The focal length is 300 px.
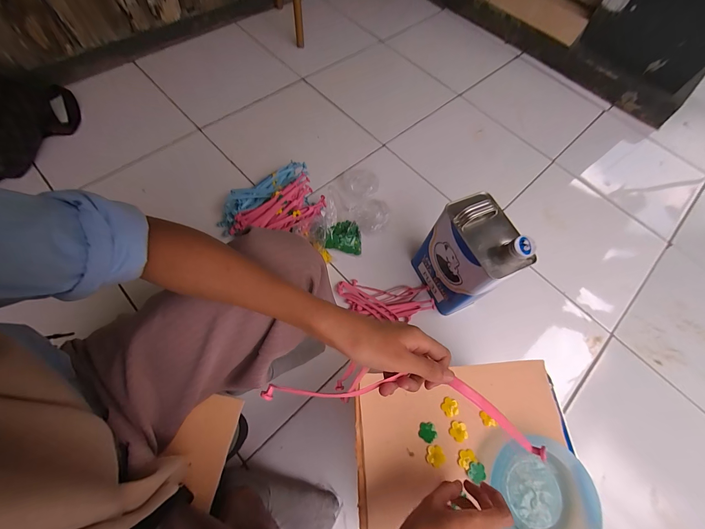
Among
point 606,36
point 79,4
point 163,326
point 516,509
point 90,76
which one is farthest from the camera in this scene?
point 606,36

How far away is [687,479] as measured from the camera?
0.603 m

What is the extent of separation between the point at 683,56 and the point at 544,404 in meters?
1.241

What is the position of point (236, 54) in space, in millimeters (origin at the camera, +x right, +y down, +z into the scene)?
(-417, -753, 1060)

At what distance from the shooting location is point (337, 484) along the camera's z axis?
0.556 m

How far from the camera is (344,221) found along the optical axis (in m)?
0.771

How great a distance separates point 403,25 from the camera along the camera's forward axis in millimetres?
1165

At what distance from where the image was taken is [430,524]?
28.4 cm

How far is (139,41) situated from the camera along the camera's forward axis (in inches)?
35.24

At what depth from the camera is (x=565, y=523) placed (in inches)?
13.51

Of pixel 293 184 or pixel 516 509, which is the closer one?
pixel 516 509

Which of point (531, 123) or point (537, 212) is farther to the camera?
point (531, 123)

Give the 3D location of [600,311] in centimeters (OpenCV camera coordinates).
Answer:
(61.6, 11.6, 73.6)

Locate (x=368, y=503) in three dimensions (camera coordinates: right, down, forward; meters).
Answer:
(0.019, 0.280, 0.347)

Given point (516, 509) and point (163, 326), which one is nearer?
point (163, 326)

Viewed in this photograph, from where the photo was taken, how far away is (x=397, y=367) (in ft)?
0.809

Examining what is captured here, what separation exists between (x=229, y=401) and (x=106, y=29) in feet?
3.544

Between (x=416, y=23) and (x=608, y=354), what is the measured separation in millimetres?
1304

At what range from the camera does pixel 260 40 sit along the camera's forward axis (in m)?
1.148

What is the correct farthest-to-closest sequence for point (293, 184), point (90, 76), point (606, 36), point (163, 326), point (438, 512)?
point (606, 36) > point (90, 76) > point (293, 184) > point (163, 326) > point (438, 512)

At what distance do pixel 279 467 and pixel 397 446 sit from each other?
1.002 feet

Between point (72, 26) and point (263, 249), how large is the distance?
103.1 centimetres

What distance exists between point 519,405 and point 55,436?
484 millimetres
